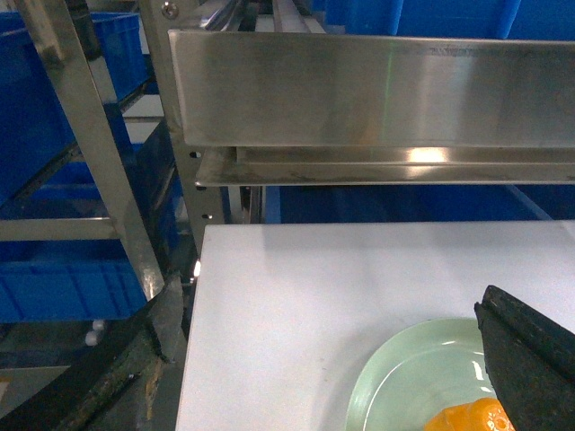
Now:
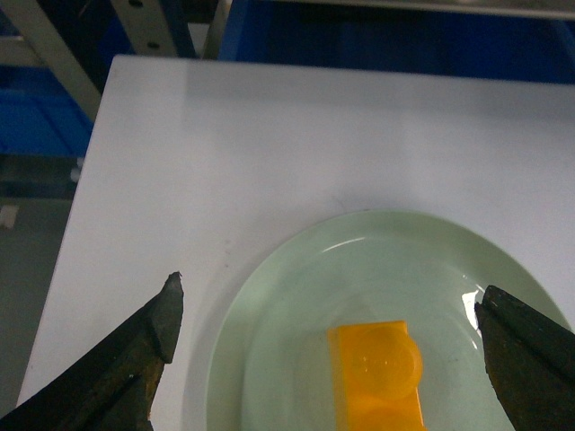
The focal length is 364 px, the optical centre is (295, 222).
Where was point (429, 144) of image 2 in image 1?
[453, 269]
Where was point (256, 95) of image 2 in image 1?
[318, 246]
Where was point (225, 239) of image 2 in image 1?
[320, 358]
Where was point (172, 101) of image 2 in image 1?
[255, 255]
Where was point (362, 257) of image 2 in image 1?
[433, 360]
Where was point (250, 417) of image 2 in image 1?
out of view
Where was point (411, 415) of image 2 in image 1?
out of view
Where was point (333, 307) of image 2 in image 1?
[423, 405]
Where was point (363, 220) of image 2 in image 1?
[427, 330]
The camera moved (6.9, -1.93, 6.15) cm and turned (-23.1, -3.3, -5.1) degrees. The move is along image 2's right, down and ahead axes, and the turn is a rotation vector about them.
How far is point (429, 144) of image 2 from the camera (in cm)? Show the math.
Same point in image 1: (453, 269)
Lens distortion: small
With the camera's turn undone = (453, 269) rotated by (23.1, 3.3, 5.1) degrees = (484, 135)
Parallax in x = 484 - 429 = 55 px
Pixels from centre = 484 - 295 = 189 px
Depth = (focal length * move right - pixels from centre * move ahead) / parallax = (364 * 6.9 - 189 * 6.15) / 55 = (2511.6 - 1162.35) / 55 = 1349.25 / 55 = 24.5 cm
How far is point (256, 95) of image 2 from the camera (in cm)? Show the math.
Same point in image 1: (318, 246)
Lens distortion: small
With the camera's turn undone = (318, 246) rotated by (23.1, 3.3, 5.1) degrees = (346, 97)
Parallax in x = 346 - 256 = 90 px
Pixels from centre = 346 - 295 = 51 px
Depth = (focal length * move right - pixels from centre * move ahead) / parallax = (364 * 6.9 - 51 * 6.15) / 90 = (2511.6 - 313.65) / 90 = 2197.95 / 90 = 24.4 cm
